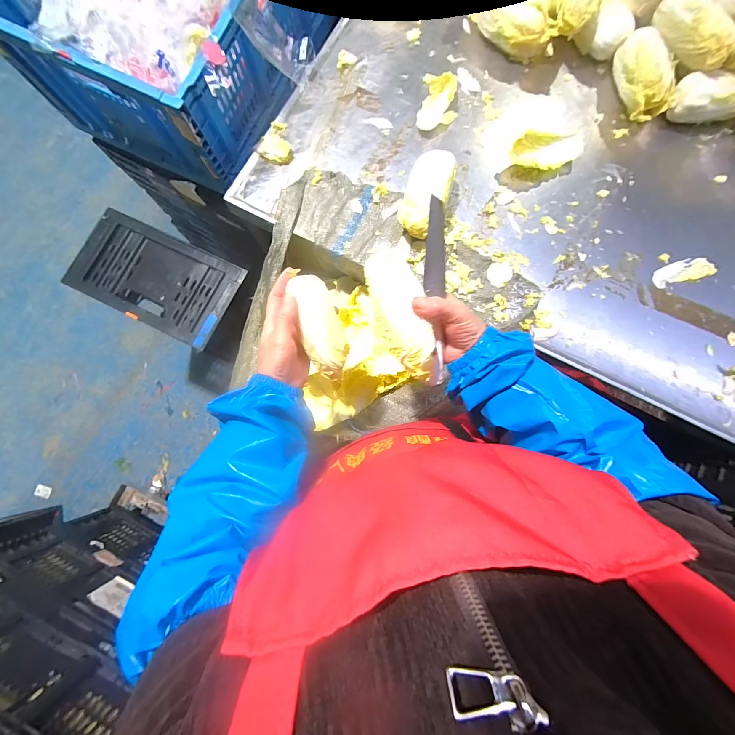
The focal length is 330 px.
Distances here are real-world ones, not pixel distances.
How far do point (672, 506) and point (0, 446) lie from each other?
6.430ft

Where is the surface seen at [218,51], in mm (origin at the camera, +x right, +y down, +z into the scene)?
(-218, -462, 482)

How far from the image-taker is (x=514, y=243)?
571mm

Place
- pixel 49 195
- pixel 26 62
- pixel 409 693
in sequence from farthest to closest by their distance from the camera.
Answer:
1. pixel 49 195
2. pixel 26 62
3. pixel 409 693

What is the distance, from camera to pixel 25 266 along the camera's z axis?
4.310ft

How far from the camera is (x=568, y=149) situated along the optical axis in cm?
57.8

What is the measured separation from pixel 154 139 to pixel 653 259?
3.021 ft

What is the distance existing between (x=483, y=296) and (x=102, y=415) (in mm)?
1481

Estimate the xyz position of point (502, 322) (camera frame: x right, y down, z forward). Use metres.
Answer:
(0.224, -0.074, 0.547)

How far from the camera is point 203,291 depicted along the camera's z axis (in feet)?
2.561

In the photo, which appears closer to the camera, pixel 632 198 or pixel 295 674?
pixel 295 674

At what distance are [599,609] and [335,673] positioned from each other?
0.131 meters

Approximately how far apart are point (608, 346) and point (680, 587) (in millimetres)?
478

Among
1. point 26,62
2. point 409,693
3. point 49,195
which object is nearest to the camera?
point 409,693

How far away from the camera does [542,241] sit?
0.570 meters

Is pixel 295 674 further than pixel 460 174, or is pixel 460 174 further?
pixel 460 174

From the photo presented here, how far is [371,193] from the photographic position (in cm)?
58.5

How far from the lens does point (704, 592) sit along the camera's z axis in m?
0.145

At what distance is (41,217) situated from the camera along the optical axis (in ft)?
4.258

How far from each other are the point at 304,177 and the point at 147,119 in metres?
0.281

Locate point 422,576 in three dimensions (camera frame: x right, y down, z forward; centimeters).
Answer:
(2.7, 10.3, 16.2)

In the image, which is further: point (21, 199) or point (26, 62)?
point (21, 199)

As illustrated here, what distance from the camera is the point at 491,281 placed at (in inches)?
22.14
